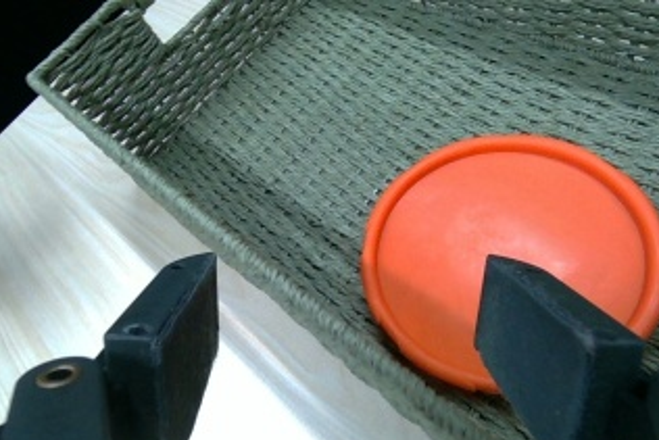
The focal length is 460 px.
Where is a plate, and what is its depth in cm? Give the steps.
Location: (507, 236)
Opposite edges: (369, 307), (651, 203)
Size in the image = sqrt((651 - 369)^2 + (307 - 203)^2) = 301 px
Real size: about 14.8 cm
Distance from the camera = focal length * real size / size in the image = 460 * 14.8 / 301 = 22.6 cm
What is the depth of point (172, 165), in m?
0.38
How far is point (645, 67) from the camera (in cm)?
27.3
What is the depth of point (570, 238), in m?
0.23
